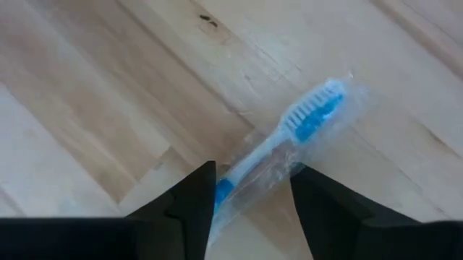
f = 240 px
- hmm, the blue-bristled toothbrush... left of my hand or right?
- right
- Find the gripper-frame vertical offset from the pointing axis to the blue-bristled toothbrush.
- 27 millimeters up
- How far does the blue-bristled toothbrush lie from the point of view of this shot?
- 100 millimeters
